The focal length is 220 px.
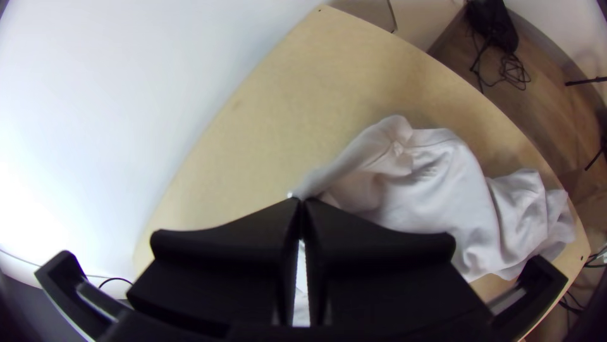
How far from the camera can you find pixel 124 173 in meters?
0.460

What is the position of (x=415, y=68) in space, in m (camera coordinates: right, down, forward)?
(0.174, -0.118, 0.287)

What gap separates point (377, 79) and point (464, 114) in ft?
0.475

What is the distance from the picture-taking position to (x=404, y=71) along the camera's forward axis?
296mm

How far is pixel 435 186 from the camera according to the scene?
8.25 inches

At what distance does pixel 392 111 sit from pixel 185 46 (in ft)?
1.380

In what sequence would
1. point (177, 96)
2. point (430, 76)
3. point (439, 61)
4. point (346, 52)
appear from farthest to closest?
1. point (439, 61)
2. point (177, 96)
3. point (346, 52)
4. point (430, 76)

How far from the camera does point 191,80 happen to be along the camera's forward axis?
0.444m

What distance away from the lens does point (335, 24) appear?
0.390 metres

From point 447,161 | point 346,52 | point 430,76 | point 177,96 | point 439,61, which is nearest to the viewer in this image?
point 447,161

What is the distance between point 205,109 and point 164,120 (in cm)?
11.2

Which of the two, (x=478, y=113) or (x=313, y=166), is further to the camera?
(x=313, y=166)

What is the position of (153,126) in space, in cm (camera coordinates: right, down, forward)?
(-37.1, -4.4, 45.0)

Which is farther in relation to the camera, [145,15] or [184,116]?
[184,116]

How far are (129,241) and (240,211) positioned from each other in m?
0.699

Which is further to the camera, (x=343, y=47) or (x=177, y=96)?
(x=177, y=96)

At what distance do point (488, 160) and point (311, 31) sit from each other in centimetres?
40.4

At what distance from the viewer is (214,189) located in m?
0.442

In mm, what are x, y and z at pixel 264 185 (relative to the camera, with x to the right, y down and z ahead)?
(-66, 72, 373)

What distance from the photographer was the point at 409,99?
283 mm

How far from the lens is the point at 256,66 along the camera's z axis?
476 millimetres

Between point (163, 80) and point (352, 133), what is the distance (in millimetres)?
411

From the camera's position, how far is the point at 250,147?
1.363ft
